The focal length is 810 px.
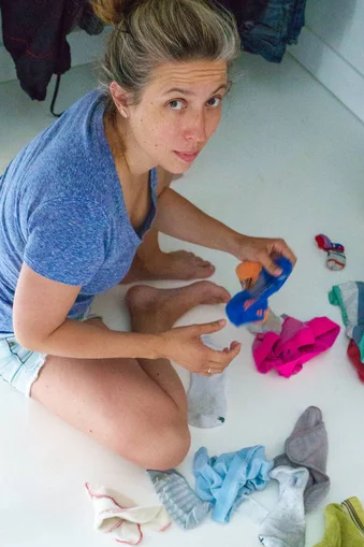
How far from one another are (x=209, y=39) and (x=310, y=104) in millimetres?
1364

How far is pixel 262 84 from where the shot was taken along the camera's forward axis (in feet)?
8.30

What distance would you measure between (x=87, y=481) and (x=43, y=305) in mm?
393

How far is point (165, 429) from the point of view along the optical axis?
4.91ft

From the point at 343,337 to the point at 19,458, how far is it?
763 mm

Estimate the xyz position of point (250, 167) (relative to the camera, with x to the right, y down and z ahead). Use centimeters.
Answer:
(19, -29, 224)

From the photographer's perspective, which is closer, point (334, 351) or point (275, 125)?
point (334, 351)

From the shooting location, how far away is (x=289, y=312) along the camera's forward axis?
1.86 meters

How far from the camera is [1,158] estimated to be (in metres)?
2.12

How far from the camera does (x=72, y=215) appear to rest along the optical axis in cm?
123

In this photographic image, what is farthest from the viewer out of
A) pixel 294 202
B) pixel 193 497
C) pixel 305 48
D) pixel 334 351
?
pixel 305 48

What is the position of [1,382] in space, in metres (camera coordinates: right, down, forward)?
(-0.36, 0.22, 1.63)

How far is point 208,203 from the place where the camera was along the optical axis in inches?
83.1

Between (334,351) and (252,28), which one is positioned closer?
(334,351)

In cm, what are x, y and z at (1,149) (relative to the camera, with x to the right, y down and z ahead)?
(-48, -33, 215)

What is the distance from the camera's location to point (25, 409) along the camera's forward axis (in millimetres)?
1582

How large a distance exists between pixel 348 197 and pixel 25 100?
0.95 m

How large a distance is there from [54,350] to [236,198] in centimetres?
92

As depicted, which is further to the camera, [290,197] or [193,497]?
[290,197]

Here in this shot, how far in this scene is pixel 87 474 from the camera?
1497mm

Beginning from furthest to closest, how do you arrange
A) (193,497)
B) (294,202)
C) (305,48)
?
(305,48)
(294,202)
(193,497)

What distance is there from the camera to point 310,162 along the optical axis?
2290 mm

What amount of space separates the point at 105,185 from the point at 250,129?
117 cm
